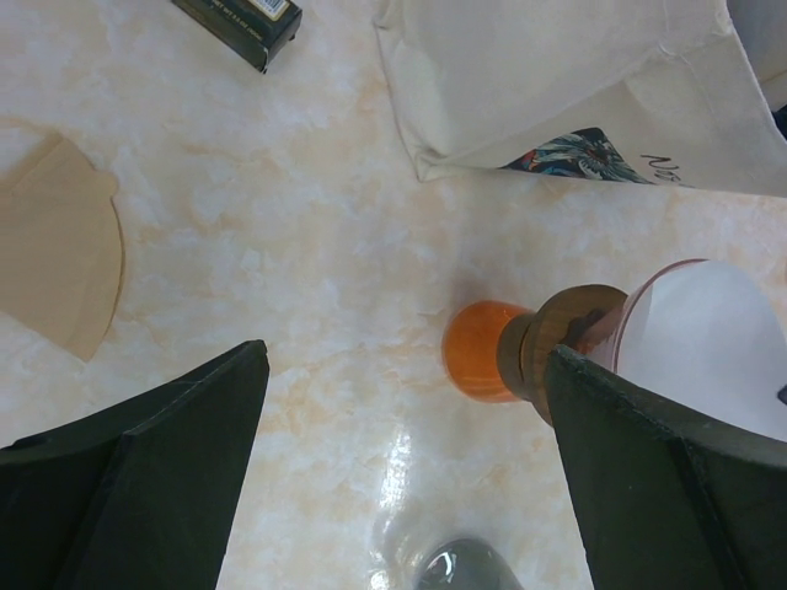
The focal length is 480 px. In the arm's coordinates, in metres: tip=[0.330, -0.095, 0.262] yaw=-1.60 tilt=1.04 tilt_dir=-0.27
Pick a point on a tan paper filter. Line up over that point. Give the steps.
Tan paper filter: at (55, 252)
Where the gripper would land: (290, 355)
Gap right in the image ≈ -0.160 m
Gap up in the image ≈ 0.069 m
Image right, in the arm's axes = (cos(yaw), sin(yaw)) = (cos(-1.60), sin(-1.60)) = (-0.029, -1.000)
Image up, in the arm's axes = (-sin(yaw), cos(yaw)) = (1.000, -0.029)
Move = gap right × image right + gap up × image up = -0.160 × (-0.029, -1.000) + 0.069 × (1.000, -0.029) = (0.074, 0.158) m
New position = tip + move = (0.330, -0.095) + (0.074, 0.158) = (0.404, 0.063) m
Distance to move = √(0.074² + 0.158²) = 0.174 m
Lined up before the move (within 0.02 m)? 0.174 ≥ 0.02, so no
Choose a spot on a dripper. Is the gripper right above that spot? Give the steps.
Dripper: at (640, 309)
Where the gripper would land: (290, 355)
Gap right in the image ≈ 0.127 m
Gap up in the image ≈ 0.021 m
Image right, in the arm's axes = (cos(yaw), sin(yaw)) = (cos(-1.60), sin(-1.60)) = (-0.029, -1.000)
Image up, in the arm's axes = (-sin(yaw), cos(yaw)) = (1.000, -0.029)
Move = gap right × image right + gap up × image up = 0.127 × (-0.029, -1.000) + 0.021 × (1.000, -0.029) = (0.017, -0.128) m
New position = tip + move = (0.330, -0.095) + (0.017, -0.128) = (0.347, -0.223) m
Distance to move = √(0.017² + (-0.128)²) = 0.129 m
Lined up (within 0.02 m)? 0.129 ≥ 0.02, so no
